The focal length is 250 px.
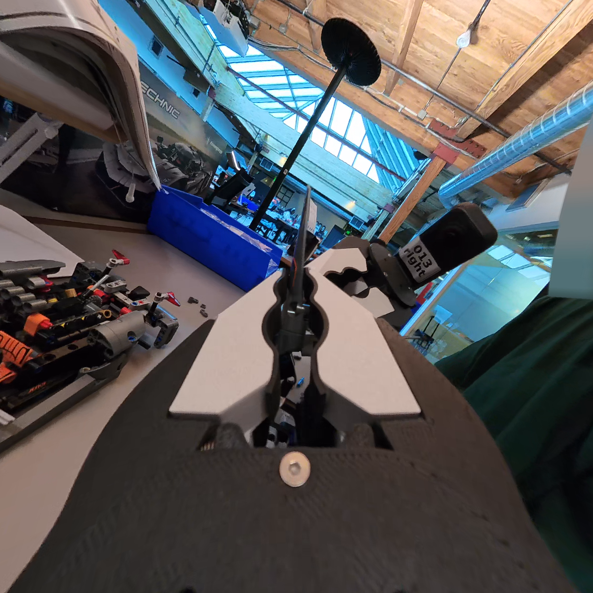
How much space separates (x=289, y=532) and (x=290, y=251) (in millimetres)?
2203

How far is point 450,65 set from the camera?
117.16 inches

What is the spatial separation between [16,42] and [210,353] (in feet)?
0.901

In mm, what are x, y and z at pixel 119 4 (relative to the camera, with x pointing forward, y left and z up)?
(4796, 3421, 5624)

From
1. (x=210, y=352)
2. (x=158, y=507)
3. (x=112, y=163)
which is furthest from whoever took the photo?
(x=112, y=163)

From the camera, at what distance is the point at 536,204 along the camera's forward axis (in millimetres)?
3155

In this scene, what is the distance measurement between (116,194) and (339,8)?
14.961 feet

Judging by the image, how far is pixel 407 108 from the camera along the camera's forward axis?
372.9 centimetres

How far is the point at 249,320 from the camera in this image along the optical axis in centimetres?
9.4

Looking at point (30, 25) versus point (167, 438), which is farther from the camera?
point (30, 25)

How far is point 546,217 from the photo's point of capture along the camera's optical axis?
283.9 cm

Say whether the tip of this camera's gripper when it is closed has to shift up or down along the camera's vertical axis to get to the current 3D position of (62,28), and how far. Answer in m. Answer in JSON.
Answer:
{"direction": "up", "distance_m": 0.165}

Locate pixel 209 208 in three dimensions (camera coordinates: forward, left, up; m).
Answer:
(0.713, 0.248, 0.253)

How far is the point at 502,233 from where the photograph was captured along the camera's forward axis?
362.3cm

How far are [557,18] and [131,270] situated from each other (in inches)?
143.05

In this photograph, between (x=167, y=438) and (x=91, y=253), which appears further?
(x=91, y=253)

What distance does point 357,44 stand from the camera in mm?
1346

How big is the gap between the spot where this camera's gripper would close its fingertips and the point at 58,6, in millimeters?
240

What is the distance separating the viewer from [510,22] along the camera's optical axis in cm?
228.5

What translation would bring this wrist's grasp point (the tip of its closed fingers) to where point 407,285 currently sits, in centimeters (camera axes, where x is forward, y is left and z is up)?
(10.1, -11.2, -0.5)

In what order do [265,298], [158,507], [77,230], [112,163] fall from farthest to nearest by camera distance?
[112,163], [77,230], [265,298], [158,507]

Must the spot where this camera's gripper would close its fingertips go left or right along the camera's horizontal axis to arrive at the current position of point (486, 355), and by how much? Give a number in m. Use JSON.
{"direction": "right", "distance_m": 0.304}

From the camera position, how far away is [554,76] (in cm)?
245.7

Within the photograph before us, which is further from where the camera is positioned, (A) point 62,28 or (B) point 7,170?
(B) point 7,170

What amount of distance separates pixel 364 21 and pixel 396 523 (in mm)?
4799

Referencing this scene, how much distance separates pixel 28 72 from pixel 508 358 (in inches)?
23.08

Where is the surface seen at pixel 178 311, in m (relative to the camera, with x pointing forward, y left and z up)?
(0.351, 0.166, -0.021)
